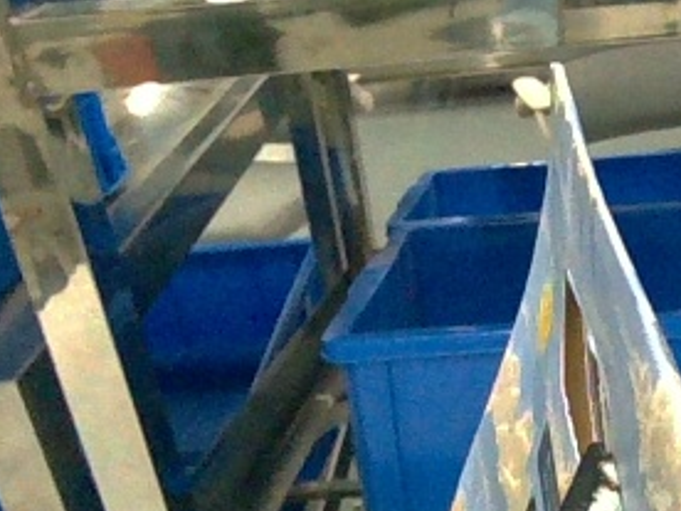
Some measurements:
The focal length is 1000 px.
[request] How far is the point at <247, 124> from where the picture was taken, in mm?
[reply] Its depth is about 1035 millimeters.
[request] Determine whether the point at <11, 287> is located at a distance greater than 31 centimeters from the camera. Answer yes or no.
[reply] Yes
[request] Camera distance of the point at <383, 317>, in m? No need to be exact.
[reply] 0.78 meters or so.
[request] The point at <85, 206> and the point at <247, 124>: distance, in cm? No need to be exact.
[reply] The distance is about 49 centimeters.
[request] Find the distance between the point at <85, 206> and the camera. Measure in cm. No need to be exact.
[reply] Depth: 56 centimeters.
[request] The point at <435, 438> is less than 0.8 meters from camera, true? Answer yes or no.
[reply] Yes
